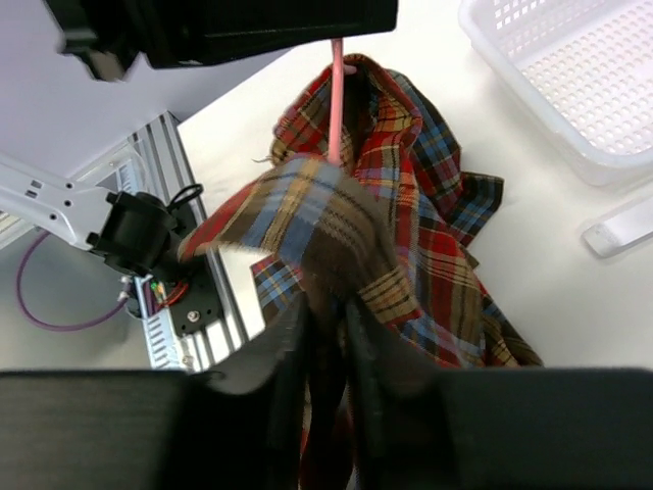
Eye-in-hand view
Query: Which is the more distant of the point at (636, 186) and the point at (484, 166)? Format: JSON
Result: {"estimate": "point at (484, 166)"}
Query: Which is nearer to us in this shot, the point at (630, 233) or the point at (409, 116)? Format: JSON
Result: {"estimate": "point at (409, 116)"}
Query: Checking: how far is the point at (524, 88) from the point at (484, 166)? In cm, please. Roughly is fine. Format: JSON
Result: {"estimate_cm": 11}
